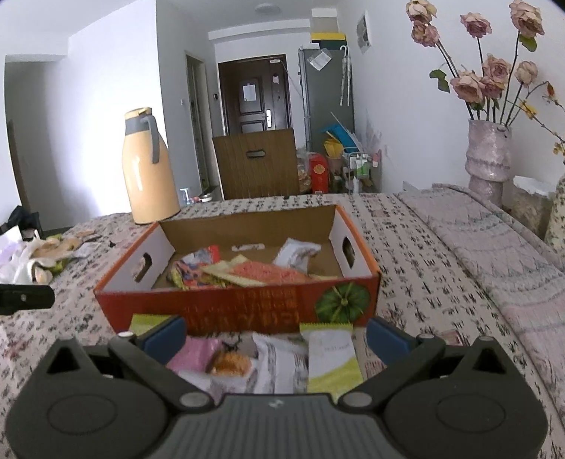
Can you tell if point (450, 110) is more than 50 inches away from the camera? no
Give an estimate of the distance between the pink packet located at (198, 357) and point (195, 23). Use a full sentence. Measured point to point, the pink packet located at (198, 357) and point (195, 23) are 177.7 inches apart.
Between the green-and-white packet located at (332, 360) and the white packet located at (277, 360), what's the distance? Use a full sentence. A straight line from the green-and-white packet located at (332, 360) to the white packet located at (277, 360) would be 1.9 inches long.
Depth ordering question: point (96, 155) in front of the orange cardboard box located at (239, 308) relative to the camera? no
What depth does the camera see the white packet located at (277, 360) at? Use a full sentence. Measured from the camera, the white packet located at (277, 360) is 8.3 inches away.
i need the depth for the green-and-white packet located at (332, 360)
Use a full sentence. The photo places the green-and-white packet located at (332, 360) at a depth of 8.4 inches.
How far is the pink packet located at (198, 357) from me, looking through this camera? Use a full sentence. From the lens, the pink packet located at (198, 357) is about 9.1 inches away.
